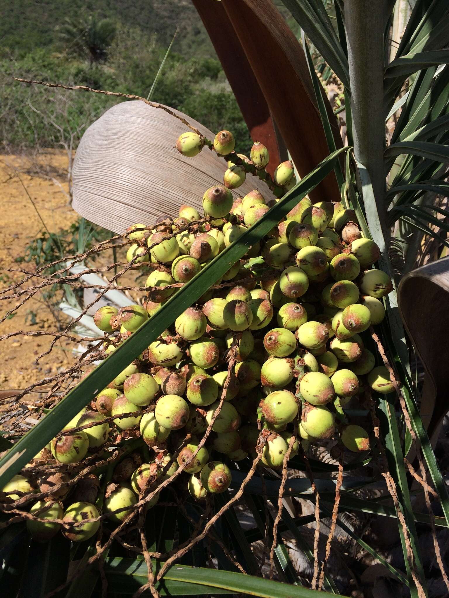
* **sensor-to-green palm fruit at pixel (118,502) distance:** 37.5 centimetres
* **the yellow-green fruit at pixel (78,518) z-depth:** 35.8 centimetres
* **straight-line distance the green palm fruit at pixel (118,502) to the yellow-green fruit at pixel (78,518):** 2.8 centimetres
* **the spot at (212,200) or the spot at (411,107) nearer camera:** The spot at (212,200)
